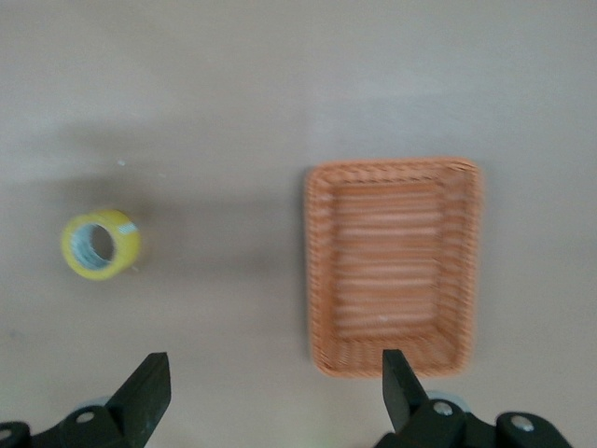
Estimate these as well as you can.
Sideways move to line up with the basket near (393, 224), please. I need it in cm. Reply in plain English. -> To be in line with the basket, the fingertips should slide 16.1cm right.
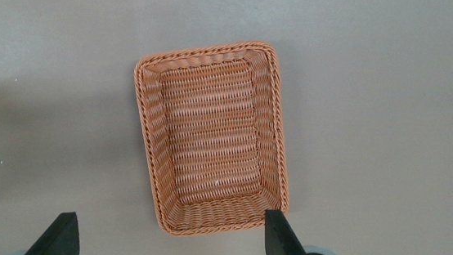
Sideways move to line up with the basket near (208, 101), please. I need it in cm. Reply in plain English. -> To be in line with the basket, the fingertips should slide 4.4cm right.
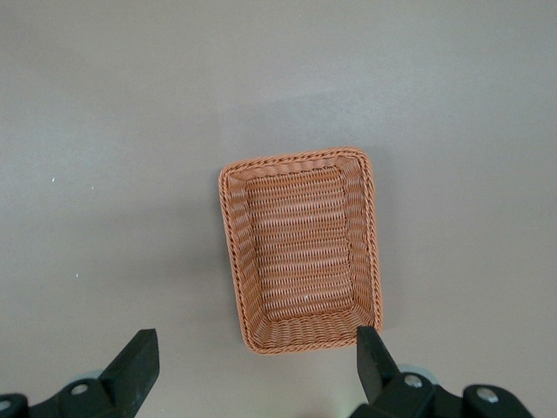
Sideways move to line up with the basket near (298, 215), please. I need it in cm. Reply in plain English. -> To be in line with the basket, the fingertips should slide 4.7cm right.
